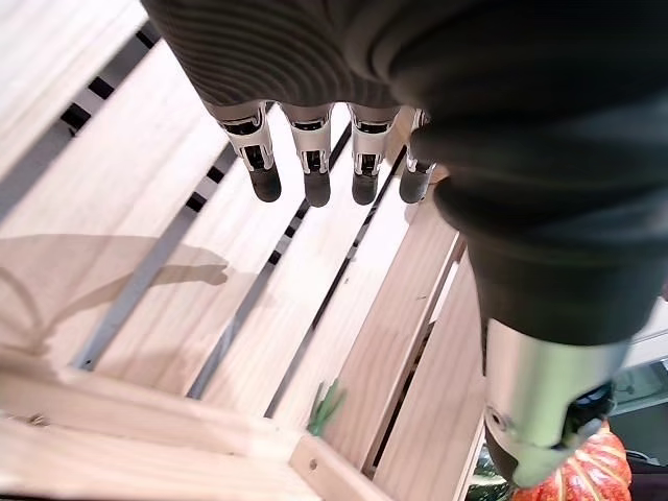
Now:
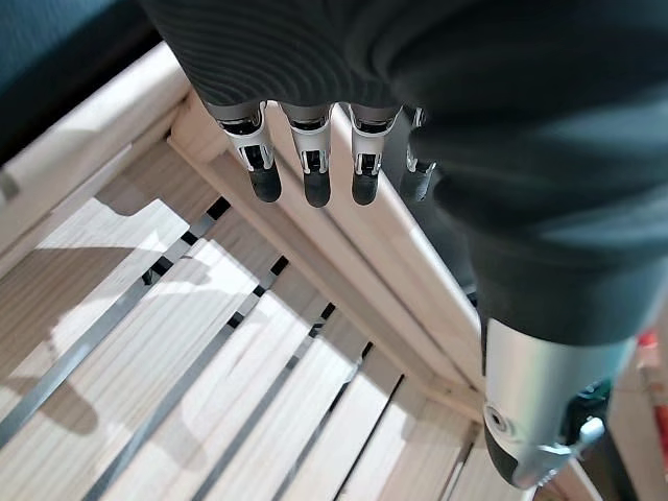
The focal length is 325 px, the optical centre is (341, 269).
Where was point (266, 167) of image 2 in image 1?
on the gripper
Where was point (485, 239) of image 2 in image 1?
on the gripper
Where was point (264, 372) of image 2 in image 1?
hidden
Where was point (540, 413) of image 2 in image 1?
on the gripper
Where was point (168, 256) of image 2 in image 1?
out of view
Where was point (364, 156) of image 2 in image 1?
on the gripper
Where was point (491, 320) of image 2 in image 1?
on the gripper
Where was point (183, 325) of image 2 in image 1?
out of view
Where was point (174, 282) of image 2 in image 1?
out of view
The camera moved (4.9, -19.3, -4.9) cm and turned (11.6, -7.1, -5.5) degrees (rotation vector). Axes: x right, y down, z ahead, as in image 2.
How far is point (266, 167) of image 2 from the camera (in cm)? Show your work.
Match in image 1: it moves with the camera, so can't triangulate
Estimated depth ≈ 14.8 cm
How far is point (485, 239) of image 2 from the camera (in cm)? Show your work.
Match in image 1: it moves with the camera, so can't triangulate
Estimated depth ≈ 6.2 cm
